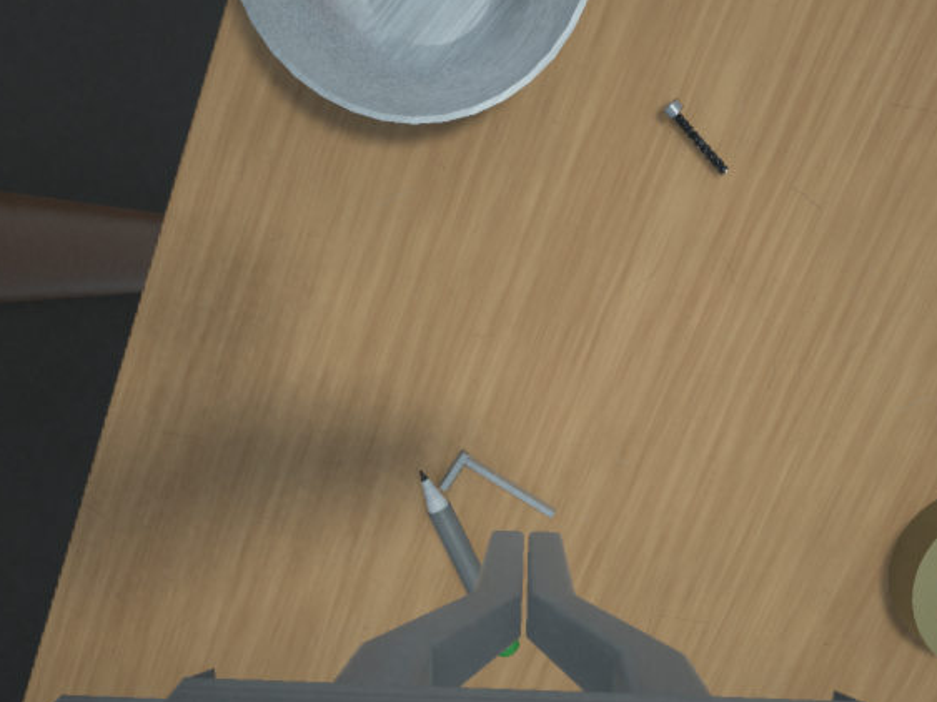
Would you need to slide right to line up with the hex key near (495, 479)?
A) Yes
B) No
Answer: B) No
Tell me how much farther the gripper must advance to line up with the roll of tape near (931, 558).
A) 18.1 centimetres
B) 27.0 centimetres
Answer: A) 18.1 centimetres
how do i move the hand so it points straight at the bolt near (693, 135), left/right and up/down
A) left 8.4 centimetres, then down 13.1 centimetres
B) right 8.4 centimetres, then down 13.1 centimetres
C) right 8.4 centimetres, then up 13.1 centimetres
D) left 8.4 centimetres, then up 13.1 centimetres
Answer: C) right 8.4 centimetres, then up 13.1 centimetres
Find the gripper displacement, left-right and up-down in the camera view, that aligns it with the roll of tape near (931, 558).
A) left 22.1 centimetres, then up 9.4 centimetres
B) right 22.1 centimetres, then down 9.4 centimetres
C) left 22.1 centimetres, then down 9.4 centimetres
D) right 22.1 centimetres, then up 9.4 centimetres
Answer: B) right 22.1 centimetres, then down 9.4 centimetres
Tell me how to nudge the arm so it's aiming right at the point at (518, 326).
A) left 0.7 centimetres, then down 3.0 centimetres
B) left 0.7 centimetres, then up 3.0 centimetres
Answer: B) left 0.7 centimetres, then up 3.0 centimetres
